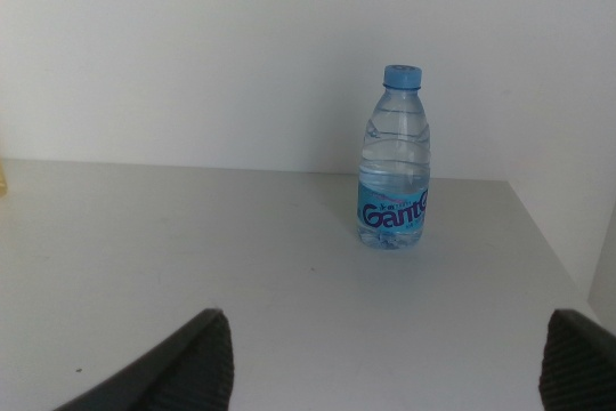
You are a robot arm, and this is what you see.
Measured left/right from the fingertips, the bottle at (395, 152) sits 0.02 m right.
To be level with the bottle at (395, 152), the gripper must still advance 0.36 m.
